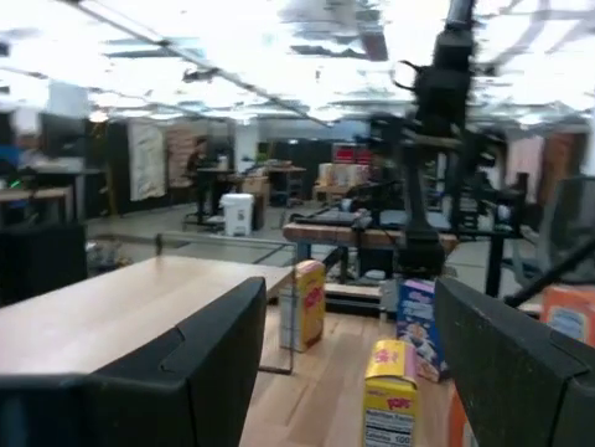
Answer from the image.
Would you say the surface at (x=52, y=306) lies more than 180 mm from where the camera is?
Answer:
Yes.
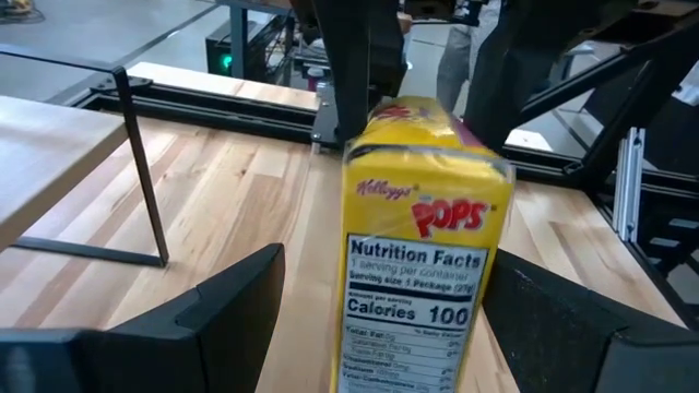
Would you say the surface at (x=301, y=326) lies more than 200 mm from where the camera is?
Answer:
Yes.
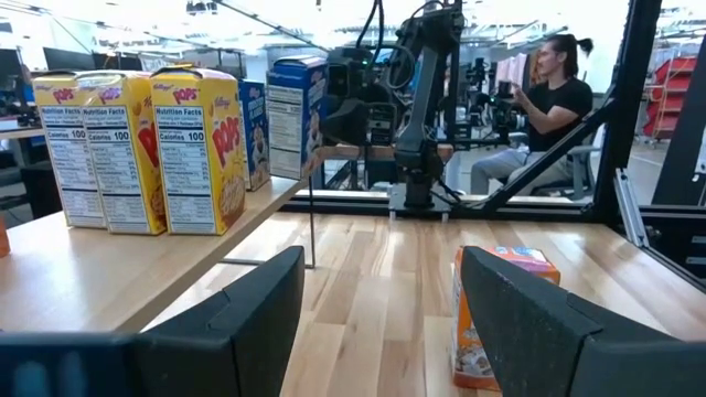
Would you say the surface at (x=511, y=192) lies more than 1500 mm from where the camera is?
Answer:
No.
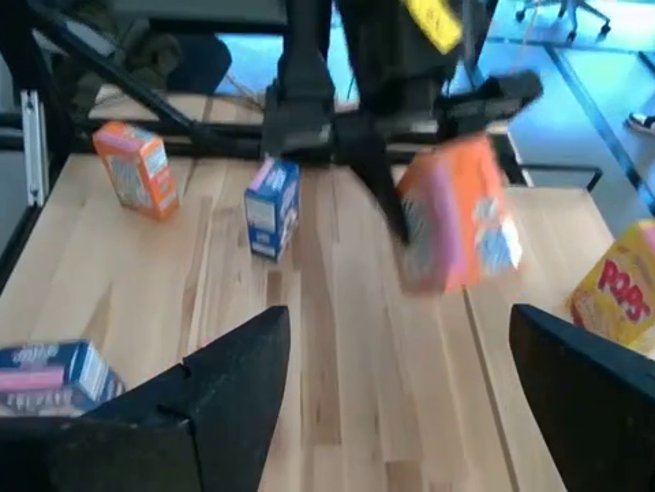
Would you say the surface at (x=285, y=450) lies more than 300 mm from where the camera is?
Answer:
Yes.
